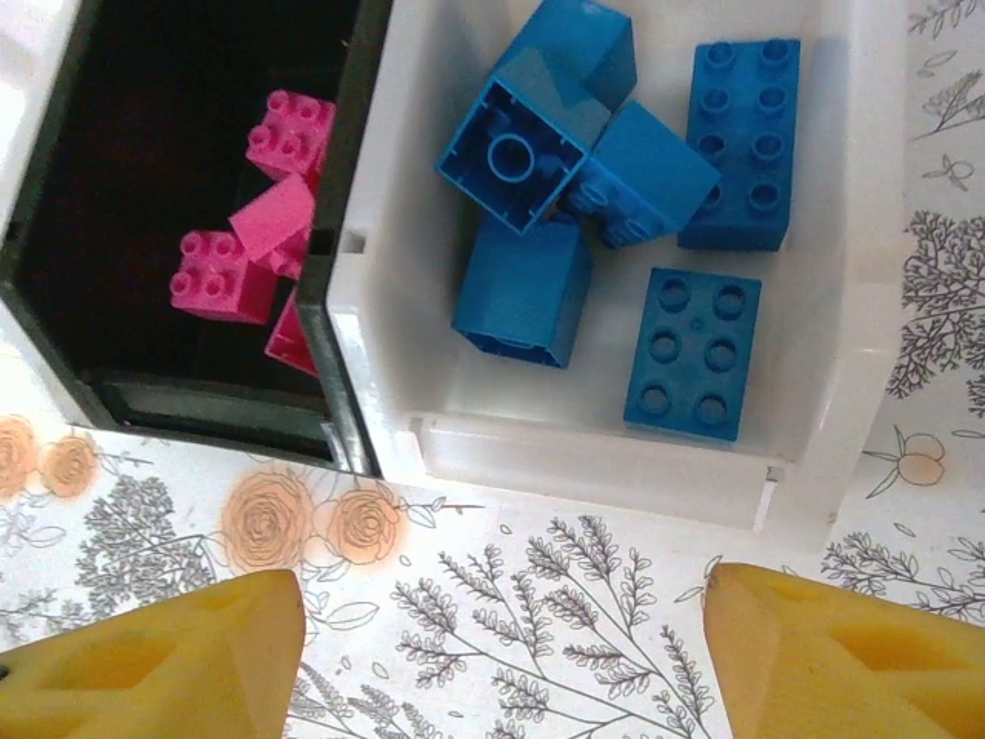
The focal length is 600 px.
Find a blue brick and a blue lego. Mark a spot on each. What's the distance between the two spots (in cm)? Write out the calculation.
Blue brick: at (699, 316), depth ~ 17.4 cm
Blue lego: at (525, 288), depth ~ 17.8 cm
Offset across the image ~ 5.1 cm
Depth offset = 17.8 - 17.4 = 0.4 cm
Distance = sqrt(offset across the image**2 + depth offset**2) = sqrt(5.1**2 + 0.4**2) = 5.1 cm
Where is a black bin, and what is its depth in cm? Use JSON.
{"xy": [165, 80], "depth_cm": 22.0}
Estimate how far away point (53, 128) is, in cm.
18.9
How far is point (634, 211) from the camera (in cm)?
16.5
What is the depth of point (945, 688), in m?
0.06
